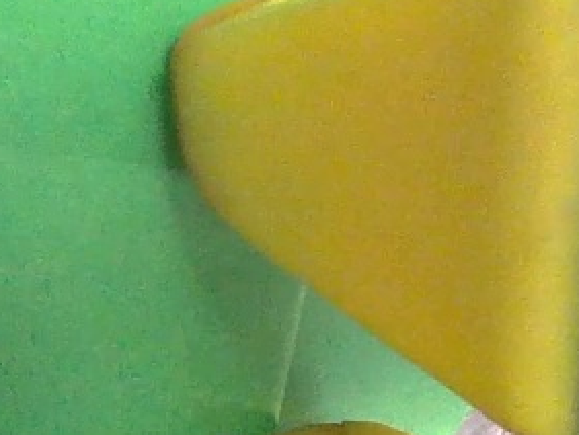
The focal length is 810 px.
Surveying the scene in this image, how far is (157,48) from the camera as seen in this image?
71 mm

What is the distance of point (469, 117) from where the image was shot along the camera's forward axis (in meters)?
0.05

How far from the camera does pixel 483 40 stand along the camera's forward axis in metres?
0.04

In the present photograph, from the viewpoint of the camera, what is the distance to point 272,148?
0.204ft

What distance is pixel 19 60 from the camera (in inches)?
2.50

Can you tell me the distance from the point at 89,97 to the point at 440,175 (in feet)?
0.11

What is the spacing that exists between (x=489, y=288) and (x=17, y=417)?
1.70 inches

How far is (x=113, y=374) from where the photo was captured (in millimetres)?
77

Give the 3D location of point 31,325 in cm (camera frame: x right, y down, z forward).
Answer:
(-2.2, 0.9, 7.0)

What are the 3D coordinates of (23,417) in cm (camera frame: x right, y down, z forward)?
(-2.3, 1.7, 7.2)

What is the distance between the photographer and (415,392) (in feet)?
0.36

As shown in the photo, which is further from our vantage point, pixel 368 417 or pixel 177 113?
pixel 368 417

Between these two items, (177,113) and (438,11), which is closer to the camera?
(438,11)

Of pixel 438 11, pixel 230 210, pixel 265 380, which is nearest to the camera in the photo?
pixel 438 11

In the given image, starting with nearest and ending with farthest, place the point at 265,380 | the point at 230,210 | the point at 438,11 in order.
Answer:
the point at 438,11 → the point at 230,210 → the point at 265,380

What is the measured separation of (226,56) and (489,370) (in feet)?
0.10

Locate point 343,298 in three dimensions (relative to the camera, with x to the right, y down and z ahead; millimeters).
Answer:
(4, 6, 62)

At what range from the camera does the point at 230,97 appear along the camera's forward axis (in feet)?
0.21

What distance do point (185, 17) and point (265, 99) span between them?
0.02 m

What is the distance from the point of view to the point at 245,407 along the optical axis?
0.09 m

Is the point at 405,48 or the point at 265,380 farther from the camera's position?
the point at 265,380
